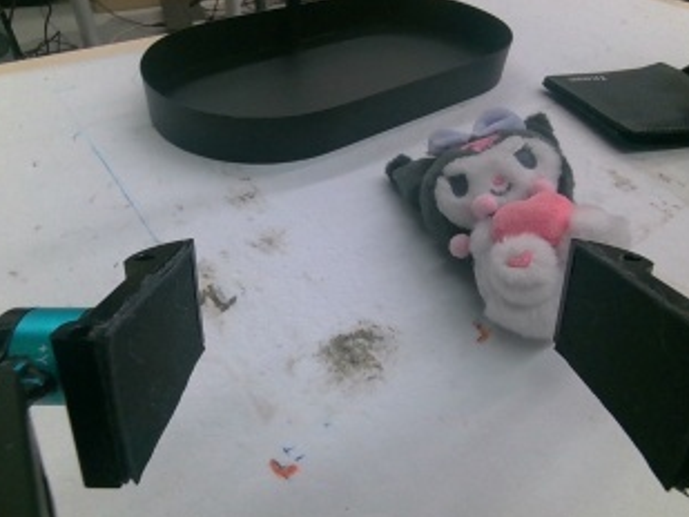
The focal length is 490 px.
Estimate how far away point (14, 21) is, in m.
1.625
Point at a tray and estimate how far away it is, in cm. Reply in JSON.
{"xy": [279, 83], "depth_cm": 35.9}
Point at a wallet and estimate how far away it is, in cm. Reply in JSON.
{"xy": [641, 101], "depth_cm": 34.6}
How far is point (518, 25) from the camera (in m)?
0.489
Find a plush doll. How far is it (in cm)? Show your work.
Position in the image: (516, 246)
Edges: (484, 302), (568, 201)
Span in pixels = √((568 - 484)² + (302 - 201)²) = 131 px
Real span ≈ 4.8 cm
Depth = focal length · real span / span in pixels = 490 · 4.8 / 131 = 18.0 cm
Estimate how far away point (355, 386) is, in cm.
18.3
